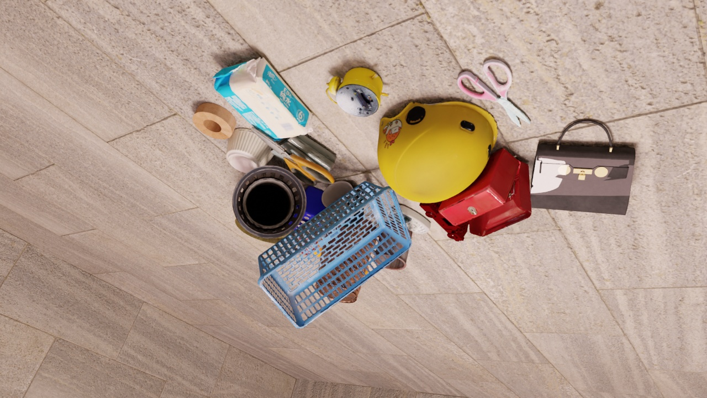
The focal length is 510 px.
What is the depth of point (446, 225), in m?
1.17
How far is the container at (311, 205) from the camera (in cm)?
134.6
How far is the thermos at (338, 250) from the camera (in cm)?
155.8
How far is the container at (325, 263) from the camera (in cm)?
121.0
